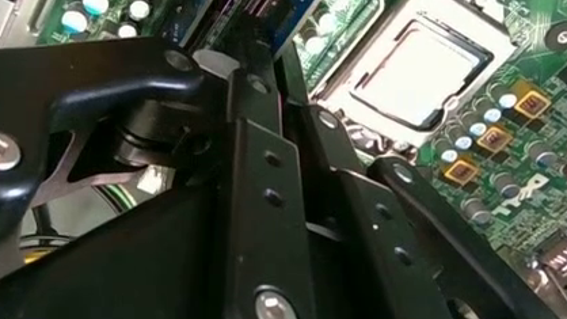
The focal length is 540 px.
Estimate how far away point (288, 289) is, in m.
0.07
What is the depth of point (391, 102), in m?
0.19
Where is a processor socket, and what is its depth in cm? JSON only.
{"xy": [433, 49], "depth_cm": 17.9}
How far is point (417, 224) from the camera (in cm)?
11.4
